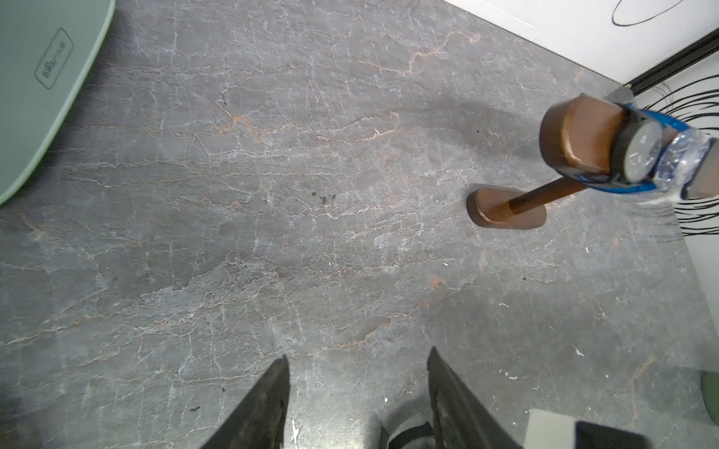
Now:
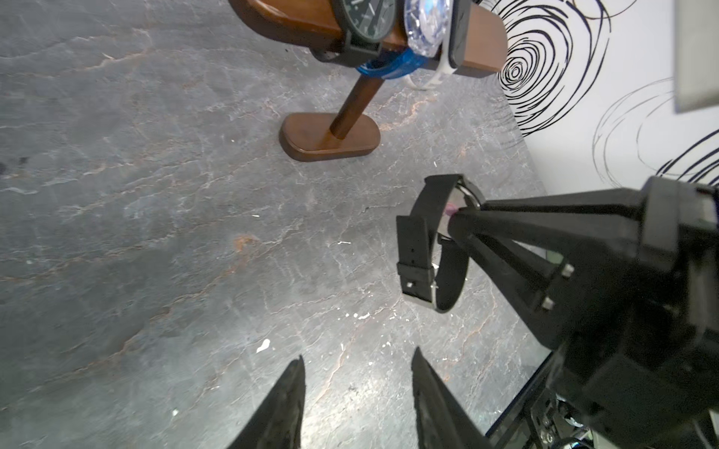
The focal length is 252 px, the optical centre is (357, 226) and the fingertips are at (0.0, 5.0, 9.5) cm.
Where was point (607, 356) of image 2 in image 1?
out of view
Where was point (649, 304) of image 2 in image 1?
out of view
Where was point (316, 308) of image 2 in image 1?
[478, 356]
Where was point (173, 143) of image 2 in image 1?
[403, 197]
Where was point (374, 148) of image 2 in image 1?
[538, 226]
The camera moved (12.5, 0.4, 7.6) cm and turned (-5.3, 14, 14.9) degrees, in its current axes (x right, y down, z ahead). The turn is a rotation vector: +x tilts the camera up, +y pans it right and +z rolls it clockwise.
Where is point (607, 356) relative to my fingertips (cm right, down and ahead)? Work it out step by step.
Match in image 1: out of view, so can't triangulate
Estimated depth ~ 9.0 cm
Right of the camera ~ 9.0 cm
Down from the camera ~ 4.4 cm
From the fingertips = (right, down, depth) - fingertips = (9.0, 4.4, 9.0) - (0.0, 5.0, 9.5) = (9.0, -0.6, -0.5) cm
Between the fingers? no
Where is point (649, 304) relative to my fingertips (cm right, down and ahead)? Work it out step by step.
Match in image 1: out of view, so can't triangulate
Estimated depth ~ 9.2 cm
Right of the camera ~ 10.7 cm
Down from the camera ~ 2.6 cm
From the fingertips = (right, down, depth) - fingertips = (10.7, 2.6, 9.2) - (0.0, 5.0, 9.5) = (10.7, -2.4, -0.3) cm
Between the fingers? no
